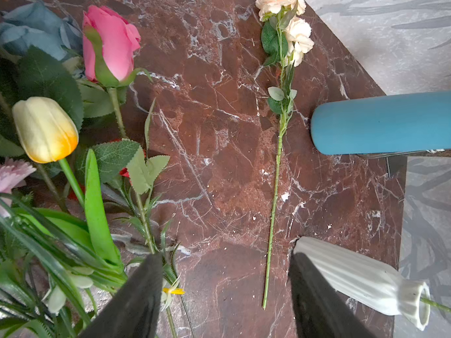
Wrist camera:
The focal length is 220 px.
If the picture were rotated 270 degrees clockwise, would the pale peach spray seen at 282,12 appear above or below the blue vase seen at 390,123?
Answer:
below
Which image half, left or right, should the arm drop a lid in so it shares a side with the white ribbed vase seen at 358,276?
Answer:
right
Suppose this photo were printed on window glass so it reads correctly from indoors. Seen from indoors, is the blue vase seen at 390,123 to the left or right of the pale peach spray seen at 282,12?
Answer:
right
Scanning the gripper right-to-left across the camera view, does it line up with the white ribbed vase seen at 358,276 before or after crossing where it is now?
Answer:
before
